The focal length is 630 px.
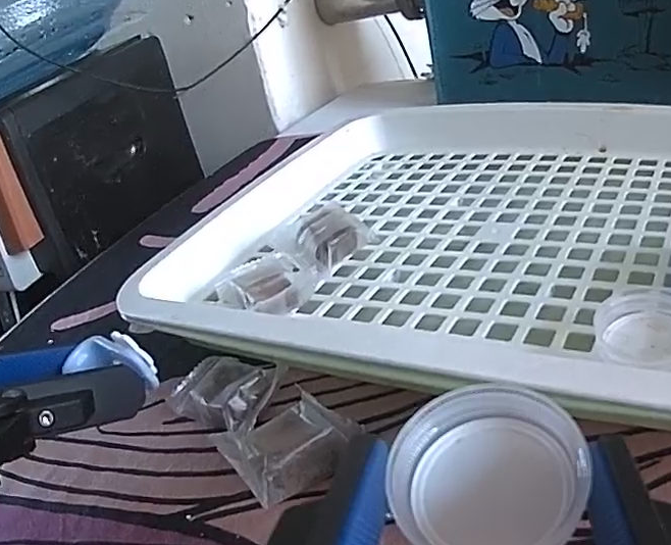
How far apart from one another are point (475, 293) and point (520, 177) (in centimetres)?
12.0

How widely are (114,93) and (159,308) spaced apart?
0.364 meters

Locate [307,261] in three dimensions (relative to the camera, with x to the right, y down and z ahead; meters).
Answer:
(-0.015, -0.006, 0.325)

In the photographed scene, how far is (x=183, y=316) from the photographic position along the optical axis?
263 millimetres

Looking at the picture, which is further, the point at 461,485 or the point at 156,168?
the point at 156,168

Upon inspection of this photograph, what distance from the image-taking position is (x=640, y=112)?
336 millimetres

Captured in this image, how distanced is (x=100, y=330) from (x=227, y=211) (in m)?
0.103

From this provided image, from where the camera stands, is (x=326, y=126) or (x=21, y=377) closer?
(x=21, y=377)

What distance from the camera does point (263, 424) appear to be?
218 millimetres

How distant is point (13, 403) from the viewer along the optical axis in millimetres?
169

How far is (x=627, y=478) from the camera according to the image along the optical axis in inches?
3.64

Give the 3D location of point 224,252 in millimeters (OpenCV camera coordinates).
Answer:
(-63, -11, 350)

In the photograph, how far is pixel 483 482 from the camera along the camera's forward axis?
0.118 metres

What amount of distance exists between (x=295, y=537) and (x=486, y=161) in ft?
1.078

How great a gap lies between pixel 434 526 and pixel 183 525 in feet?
0.414

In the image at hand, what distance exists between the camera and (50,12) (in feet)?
1.564

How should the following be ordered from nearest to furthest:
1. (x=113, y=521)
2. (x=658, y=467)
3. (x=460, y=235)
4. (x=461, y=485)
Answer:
(x=461, y=485)
(x=658, y=467)
(x=113, y=521)
(x=460, y=235)

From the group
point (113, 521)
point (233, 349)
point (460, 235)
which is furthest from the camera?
point (460, 235)

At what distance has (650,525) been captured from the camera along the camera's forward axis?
0.077m

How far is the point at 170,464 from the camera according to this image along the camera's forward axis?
0.785ft

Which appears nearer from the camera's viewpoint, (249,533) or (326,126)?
(249,533)

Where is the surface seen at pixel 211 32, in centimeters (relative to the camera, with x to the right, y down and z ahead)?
(-13.9, -24.7, 61.8)

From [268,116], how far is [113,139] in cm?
16.4
